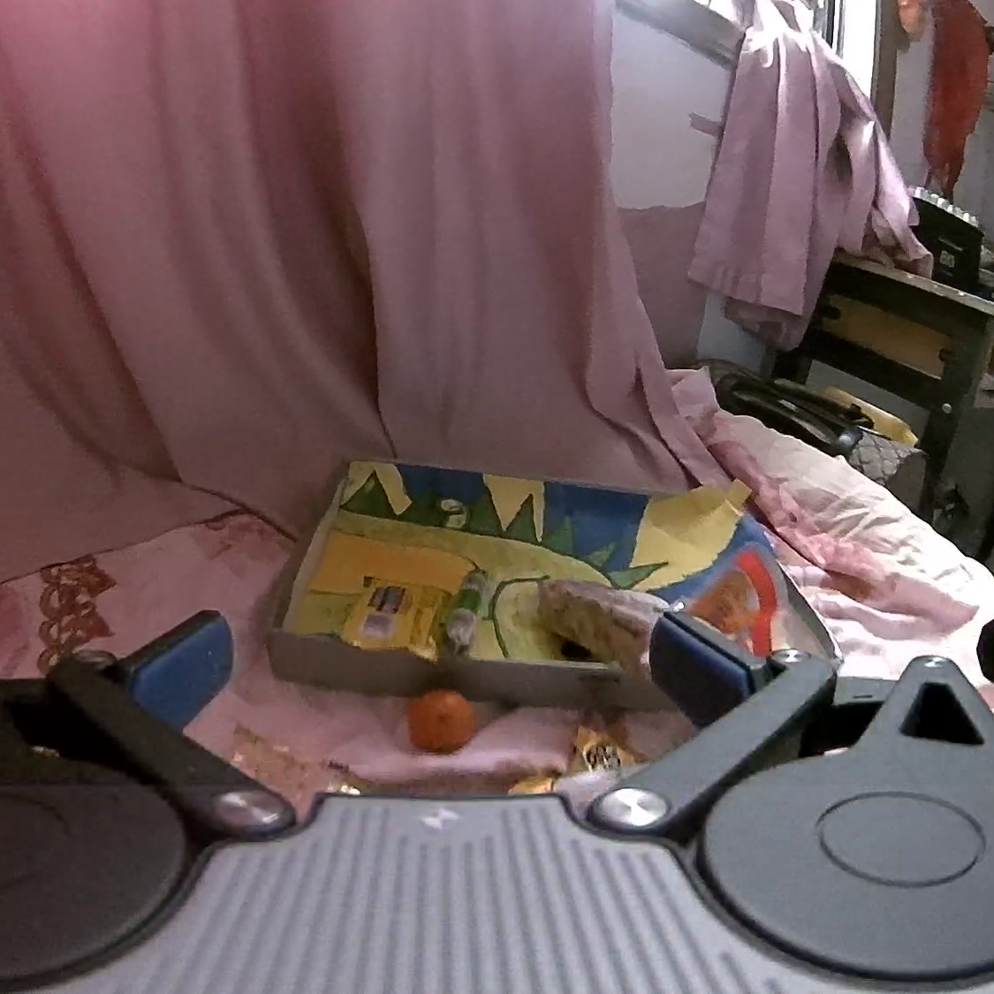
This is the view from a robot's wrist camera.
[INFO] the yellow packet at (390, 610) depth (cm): 37.2
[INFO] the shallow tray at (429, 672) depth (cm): 34.1
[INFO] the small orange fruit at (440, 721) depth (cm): 31.6
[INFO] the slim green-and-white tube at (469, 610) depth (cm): 35.8
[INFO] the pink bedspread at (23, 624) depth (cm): 32.6
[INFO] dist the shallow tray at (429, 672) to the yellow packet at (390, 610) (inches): 1.9
